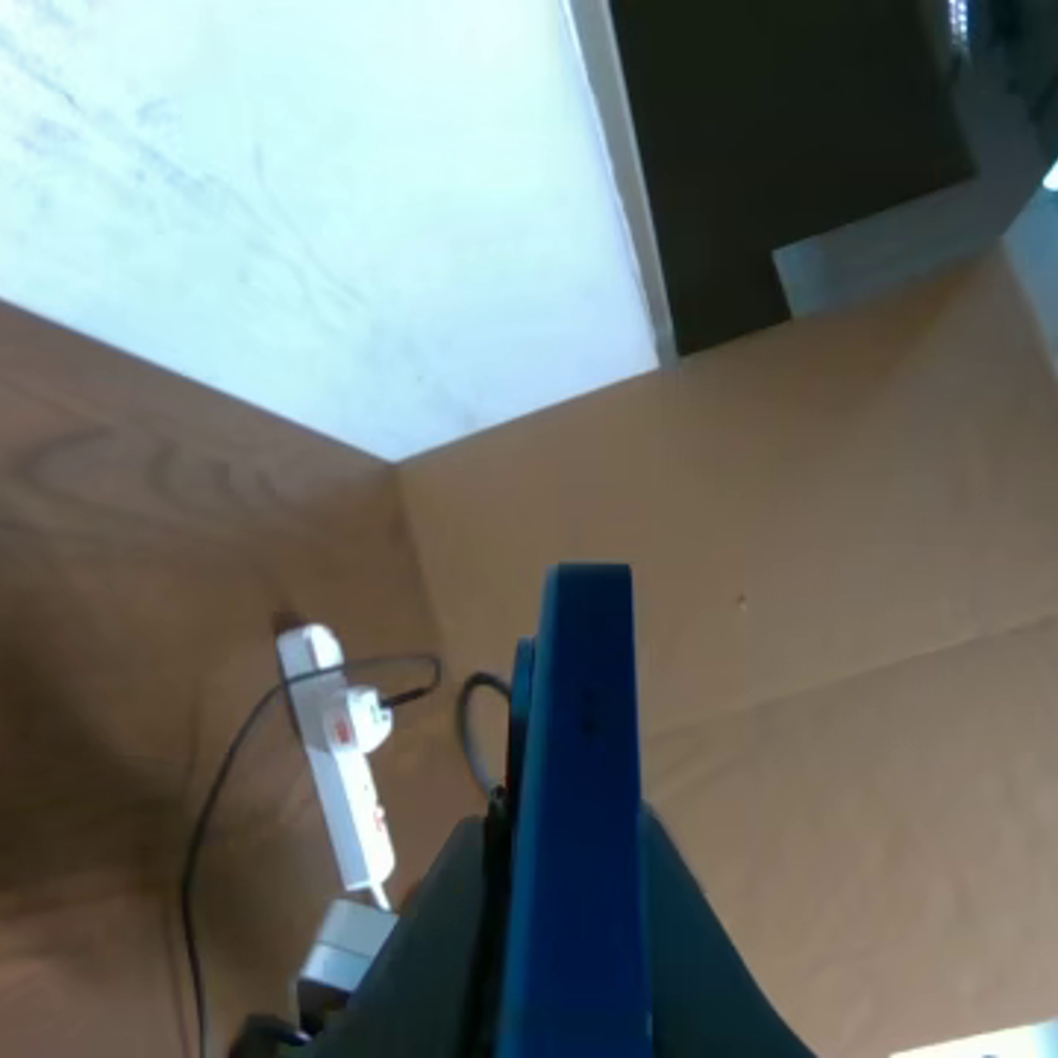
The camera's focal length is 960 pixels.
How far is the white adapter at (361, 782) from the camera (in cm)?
75.9
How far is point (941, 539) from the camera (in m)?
1.044
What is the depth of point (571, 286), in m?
0.781
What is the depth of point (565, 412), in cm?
114.8
